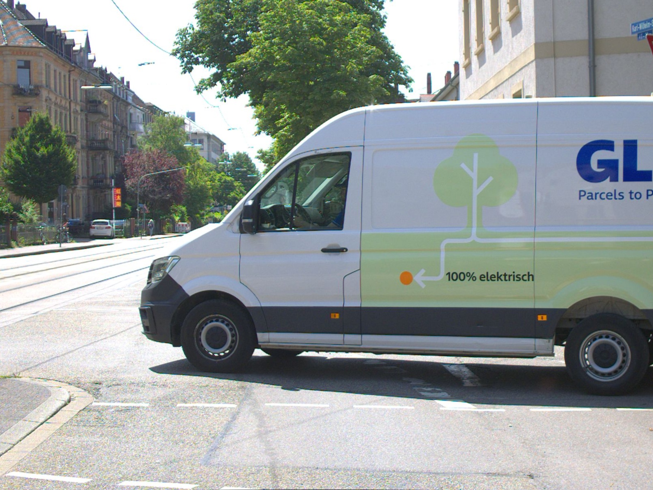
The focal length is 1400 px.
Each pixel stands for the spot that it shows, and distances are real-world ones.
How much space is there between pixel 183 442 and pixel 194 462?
0.76 m

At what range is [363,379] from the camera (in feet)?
42.9

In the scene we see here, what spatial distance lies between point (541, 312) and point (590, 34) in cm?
1188

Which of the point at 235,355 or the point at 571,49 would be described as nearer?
the point at 235,355

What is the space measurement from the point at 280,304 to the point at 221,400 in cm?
172

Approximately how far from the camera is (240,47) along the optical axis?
61.4 meters

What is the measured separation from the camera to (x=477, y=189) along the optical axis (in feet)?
40.5

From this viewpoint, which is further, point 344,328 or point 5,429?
point 344,328

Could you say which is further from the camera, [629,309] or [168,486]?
[629,309]

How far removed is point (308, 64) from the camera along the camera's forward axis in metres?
52.2

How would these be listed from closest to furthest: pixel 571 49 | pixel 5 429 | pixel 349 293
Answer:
1. pixel 5 429
2. pixel 349 293
3. pixel 571 49

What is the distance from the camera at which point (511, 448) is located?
9513 millimetres

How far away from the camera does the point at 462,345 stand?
1238 cm

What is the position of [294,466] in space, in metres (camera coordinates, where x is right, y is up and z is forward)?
(-0.20, -1.36, 8.68)

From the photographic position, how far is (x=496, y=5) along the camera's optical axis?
102 ft

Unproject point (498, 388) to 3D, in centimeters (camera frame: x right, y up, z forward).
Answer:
(156, -128, 1268)

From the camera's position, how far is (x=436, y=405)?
11.5 m

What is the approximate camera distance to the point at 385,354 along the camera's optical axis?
1273cm

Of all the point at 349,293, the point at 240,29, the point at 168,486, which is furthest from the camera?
the point at 240,29

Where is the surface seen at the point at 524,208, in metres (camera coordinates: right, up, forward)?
(1.72, 0.32, 12.16)

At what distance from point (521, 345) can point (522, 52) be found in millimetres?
14792

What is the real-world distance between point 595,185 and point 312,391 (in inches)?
119

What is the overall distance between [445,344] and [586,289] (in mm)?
1342
